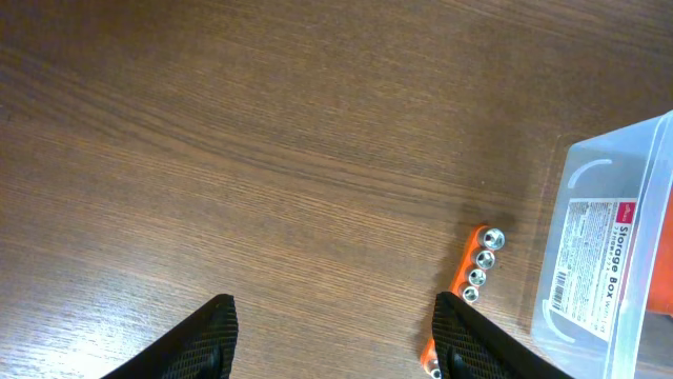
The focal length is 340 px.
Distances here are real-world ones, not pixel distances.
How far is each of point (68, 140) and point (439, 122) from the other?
298mm

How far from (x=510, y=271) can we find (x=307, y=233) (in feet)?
0.536

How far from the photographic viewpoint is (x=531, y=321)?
0.268 meters

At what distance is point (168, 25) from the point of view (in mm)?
275

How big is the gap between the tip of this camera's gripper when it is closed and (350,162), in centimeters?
18.5

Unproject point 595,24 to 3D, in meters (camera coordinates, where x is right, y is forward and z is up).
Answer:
(0.209, 0.273, 0.134)

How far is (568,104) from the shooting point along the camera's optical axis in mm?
272

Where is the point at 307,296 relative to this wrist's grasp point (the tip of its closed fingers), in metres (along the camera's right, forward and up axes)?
(-0.023, 0.174, -0.049)

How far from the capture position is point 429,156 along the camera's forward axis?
0.890 ft

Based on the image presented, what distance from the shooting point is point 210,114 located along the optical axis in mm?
273

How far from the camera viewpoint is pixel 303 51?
27.4 centimetres

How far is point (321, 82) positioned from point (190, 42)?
0.111 m

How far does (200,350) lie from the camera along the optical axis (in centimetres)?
7.2

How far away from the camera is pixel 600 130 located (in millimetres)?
271

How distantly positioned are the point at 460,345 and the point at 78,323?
0.311 metres

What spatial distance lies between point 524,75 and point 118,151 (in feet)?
1.089

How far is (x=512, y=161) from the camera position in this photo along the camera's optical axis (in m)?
0.271

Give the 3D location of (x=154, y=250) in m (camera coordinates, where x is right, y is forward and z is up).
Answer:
(-0.146, 0.270, -0.047)

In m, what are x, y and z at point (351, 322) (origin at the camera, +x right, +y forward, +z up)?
(0.011, 0.268, -0.104)

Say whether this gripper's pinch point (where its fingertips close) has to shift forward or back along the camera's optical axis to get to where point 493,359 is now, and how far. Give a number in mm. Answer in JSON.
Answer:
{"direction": "back", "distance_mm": 34}

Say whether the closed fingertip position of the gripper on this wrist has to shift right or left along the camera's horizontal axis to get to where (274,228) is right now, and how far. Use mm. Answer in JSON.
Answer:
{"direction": "left", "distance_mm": 48}

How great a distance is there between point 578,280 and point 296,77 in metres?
0.260
